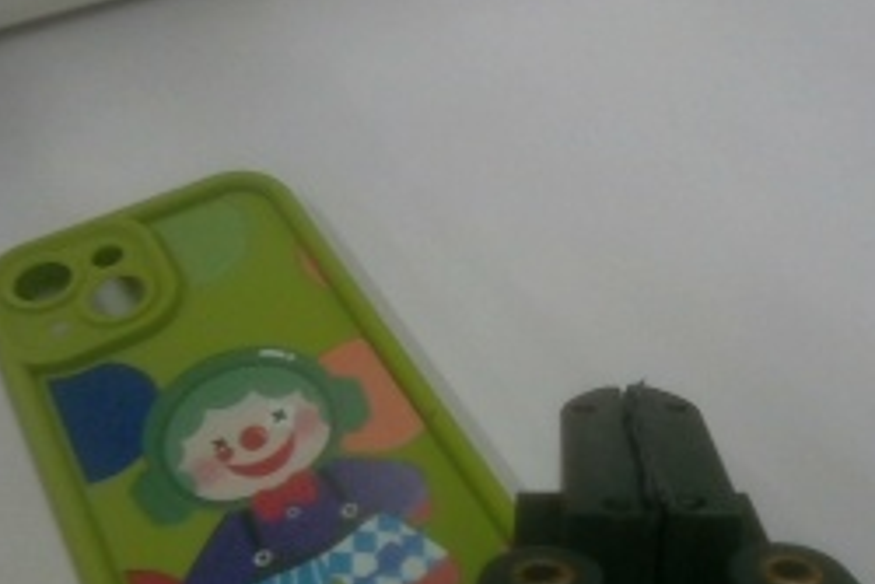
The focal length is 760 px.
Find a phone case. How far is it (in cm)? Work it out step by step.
Pixel: (281, 498)
Endpoints: (62, 523), (428, 383)
Span in the image = √((428 − 62)² + (523 − 383)²) = 392 px
True span ≈ 7.6 cm
Distance from the camera = focal length × true span / span in the image = 760 × 7.6 / 392 = 14.7 cm
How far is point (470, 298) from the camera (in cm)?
19.6
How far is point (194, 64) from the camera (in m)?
0.24
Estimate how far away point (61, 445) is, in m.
0.15
